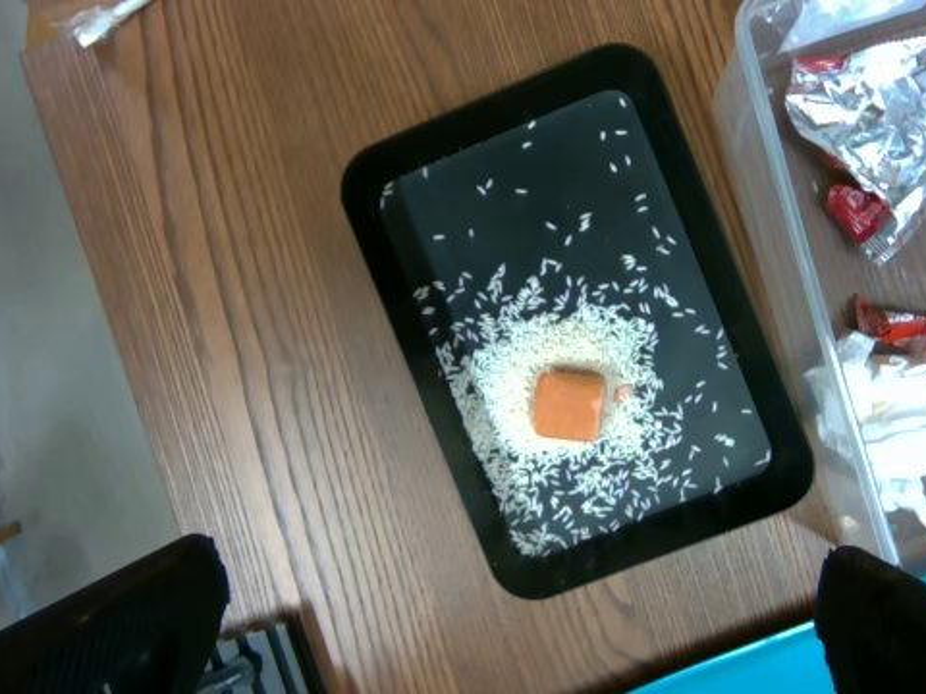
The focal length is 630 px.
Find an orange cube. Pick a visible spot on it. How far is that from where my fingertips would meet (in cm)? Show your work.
Where the fingertips would meet: at (516, 570), depth ≈ 9.5 cm
Orange cube: at (570, 396), depth ≈ 35.6 cm
Forward = object depth - fingertip depth = 35.6 - 9.5 = 26.1 cm
Right of the fingertips ≈ 2.8 cm
Down from the fingertips ≈ -0.7 cm
Straight-line distance = √(forward² + right² + down²) = √(26.1² + 2.8² + (-0.7)²) = 26.3 cm
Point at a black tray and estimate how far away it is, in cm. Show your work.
Pixel: (618, 70)
Edge pixels: (485, 98), (666, 551)
Apparent size = √((666 - 485)² + (551 - 98)²) = 488 px
Real size ≈ 29.0 cm
Distance from the camera = focal length × real size / apparent size = 630 × 29.0 / 488 = 37.4 cm
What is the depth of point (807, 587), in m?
0.377
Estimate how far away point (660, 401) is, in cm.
37.6
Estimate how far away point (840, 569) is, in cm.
9.0
